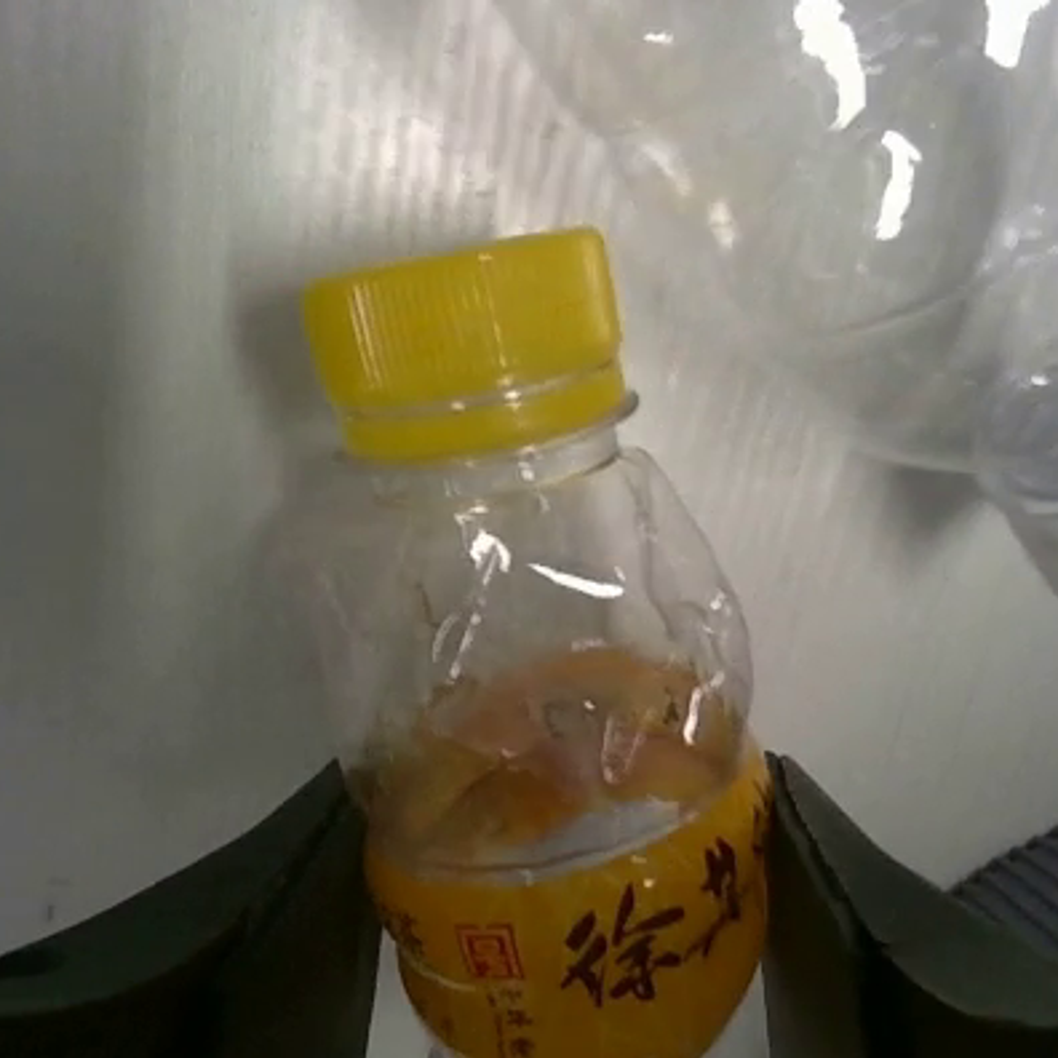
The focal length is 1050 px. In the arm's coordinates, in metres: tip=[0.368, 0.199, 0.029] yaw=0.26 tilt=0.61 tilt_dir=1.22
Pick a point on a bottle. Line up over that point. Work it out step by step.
Bottle: pixel (995, 215)
Going straight down, the gripper lands at: (581, 773)
Offset right in the image ≈ 0.068 m
Offset up in the image ≈ 0.074 m
Image right, in the arm's axes = (cos(yaw), sin(yaw)) = (cos(0.26), sin(0.26)) = (0.966, 0.257)
Image up, in the arm's axes = (-sin(yaw), cos(yaw)) = (-0.257, 0.966)
Move = offset right × image right + offset up × image up = 0.068 × (0.966, 0.257) + 0.074 × (-0.257, 0.966) = (0.047, 0.089) m
Goal = tip + move = (0.368, 0.199) + (0.047, 0.089) = (0.415, 0.288) m
Distance to move = √(0.047² + 0.089²) = 0.101 m
Lined up before moving (within 0.02 m)? 0.101 ≥ 0.02, so no
